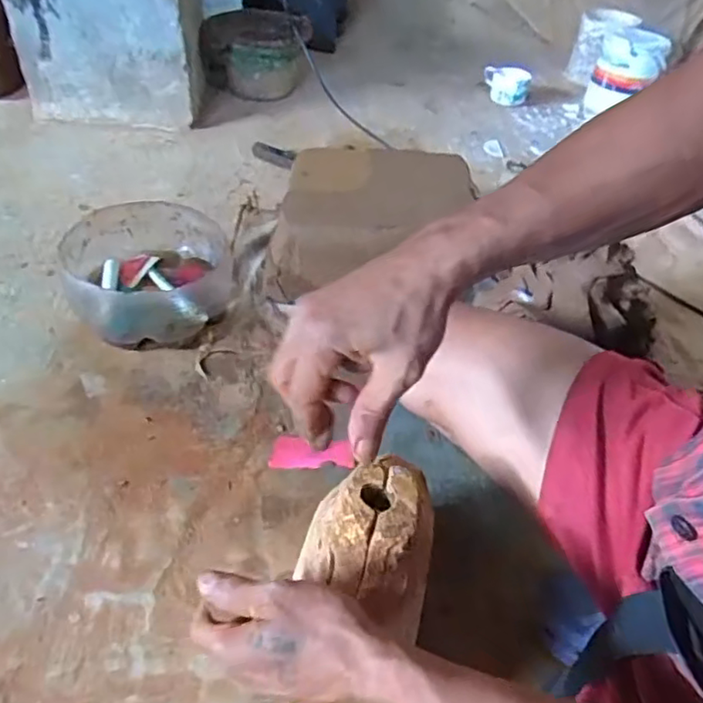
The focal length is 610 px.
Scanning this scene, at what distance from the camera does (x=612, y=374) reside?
0.537 m

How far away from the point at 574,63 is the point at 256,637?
191.6 centimetres

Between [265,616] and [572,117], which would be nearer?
[265,616]

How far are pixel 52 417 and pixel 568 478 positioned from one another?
64.5cm

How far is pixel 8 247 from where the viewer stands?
104.3 centimetres

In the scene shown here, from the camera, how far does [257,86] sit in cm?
151.9

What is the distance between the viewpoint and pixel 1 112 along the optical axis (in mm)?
1383

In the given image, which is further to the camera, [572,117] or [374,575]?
[572,117]

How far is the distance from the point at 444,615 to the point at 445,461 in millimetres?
213

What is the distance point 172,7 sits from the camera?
1.229m

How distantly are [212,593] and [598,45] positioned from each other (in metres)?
1.912

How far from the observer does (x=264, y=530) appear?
724mm

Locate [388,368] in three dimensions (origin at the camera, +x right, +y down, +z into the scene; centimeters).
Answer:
(2.3, 1.0, 37.1)

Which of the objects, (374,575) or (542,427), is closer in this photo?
(374,575)

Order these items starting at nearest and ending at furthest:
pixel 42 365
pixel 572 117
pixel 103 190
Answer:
1. pixel 42 365
2. pixel 103 190
3. pixel 572 117

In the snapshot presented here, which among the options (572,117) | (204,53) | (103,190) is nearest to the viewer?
(103,190)

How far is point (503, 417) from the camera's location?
21.84 inches

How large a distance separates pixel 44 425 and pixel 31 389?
2.76 inches

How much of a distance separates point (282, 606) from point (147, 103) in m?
1.310

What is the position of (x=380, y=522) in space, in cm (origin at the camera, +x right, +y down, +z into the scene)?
(2.1, 12.8, 45.4)

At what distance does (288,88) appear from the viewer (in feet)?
5.102

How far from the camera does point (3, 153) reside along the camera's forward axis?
125.1cm

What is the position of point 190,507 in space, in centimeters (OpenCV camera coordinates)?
(-19.2, 18.7, 73.0)
